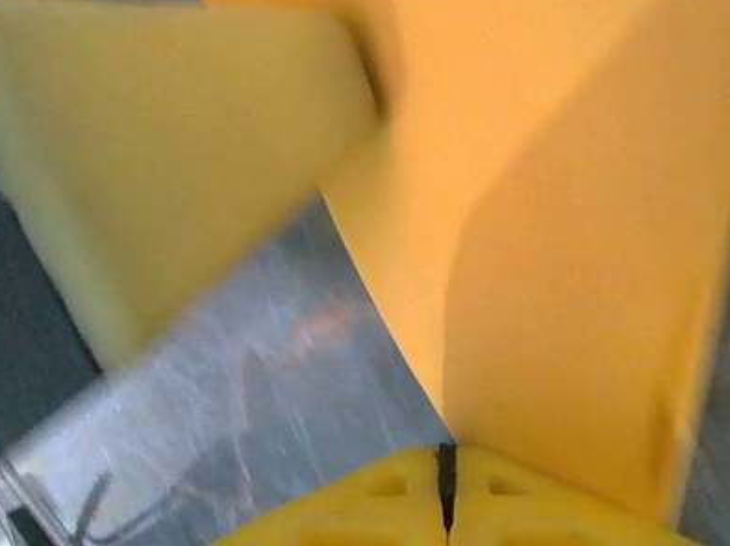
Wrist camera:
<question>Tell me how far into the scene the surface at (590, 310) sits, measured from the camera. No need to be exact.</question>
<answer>7 centimeters</answer>
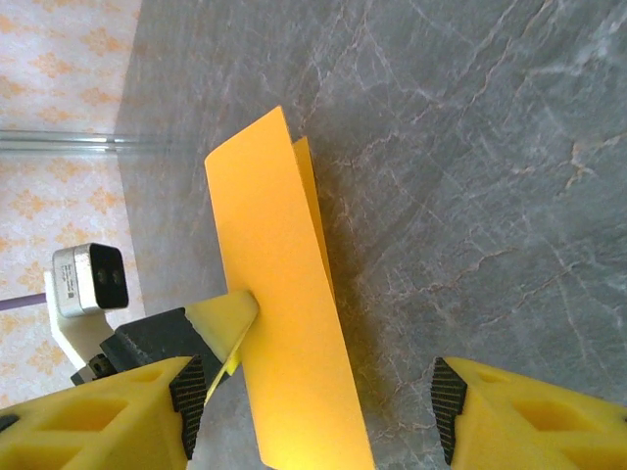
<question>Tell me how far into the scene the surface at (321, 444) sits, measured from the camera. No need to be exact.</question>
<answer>19 centimeters</answer>
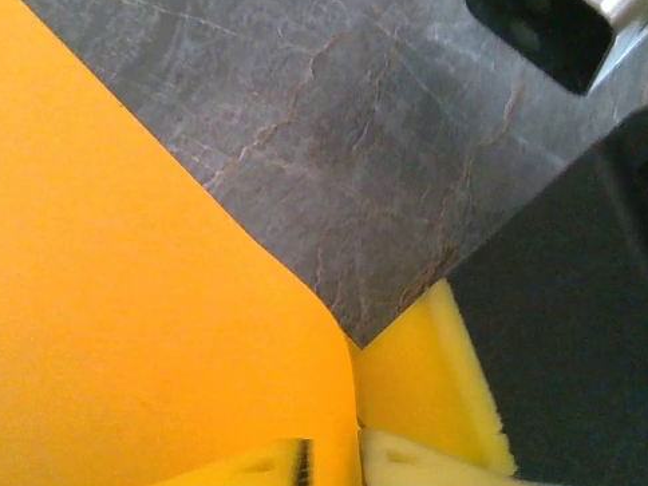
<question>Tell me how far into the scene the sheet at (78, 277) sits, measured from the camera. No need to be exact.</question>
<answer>10 centimeters</answer>
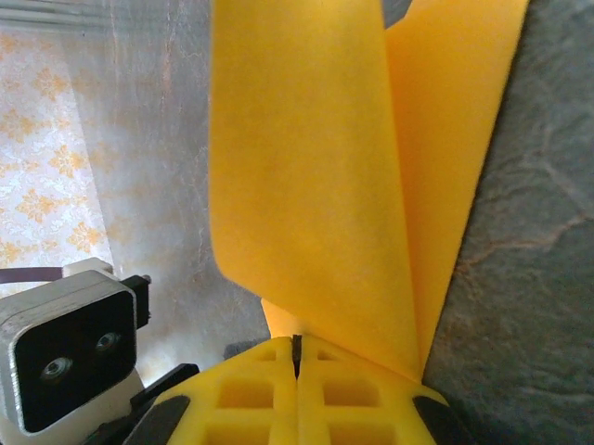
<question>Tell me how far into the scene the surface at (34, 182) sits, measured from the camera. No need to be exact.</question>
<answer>63 centimeters</answer>
